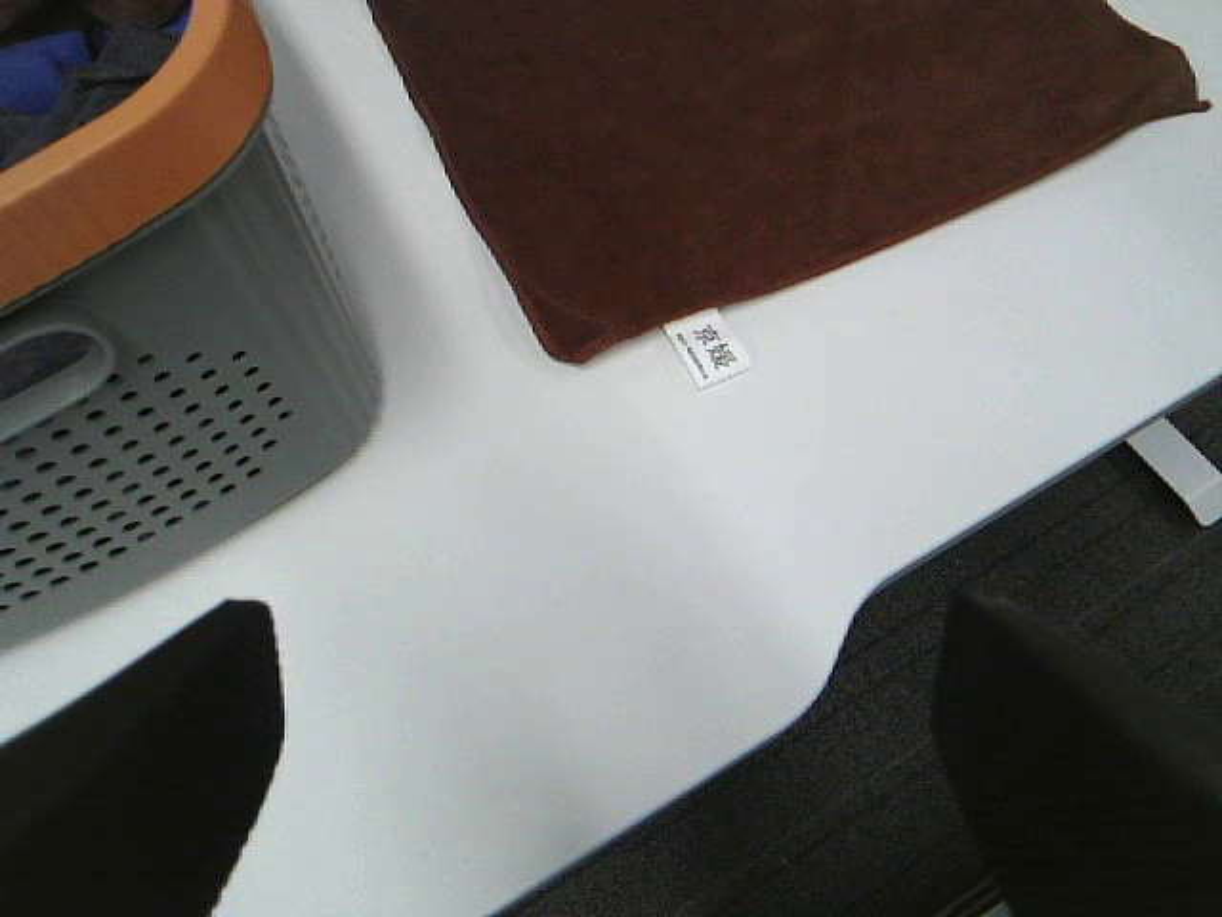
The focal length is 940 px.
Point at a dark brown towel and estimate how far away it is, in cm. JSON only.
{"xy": [659, 161], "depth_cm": 45.1}
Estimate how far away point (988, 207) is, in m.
0.429
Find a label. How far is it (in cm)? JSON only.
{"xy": [707, 344], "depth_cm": 39.9}
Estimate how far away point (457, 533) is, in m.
0.367
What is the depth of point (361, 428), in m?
0.376
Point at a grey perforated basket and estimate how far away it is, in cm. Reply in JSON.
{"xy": [188, 381], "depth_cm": 28.6}
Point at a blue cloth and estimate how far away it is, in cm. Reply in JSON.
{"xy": [35, 65], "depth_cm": 41.1}
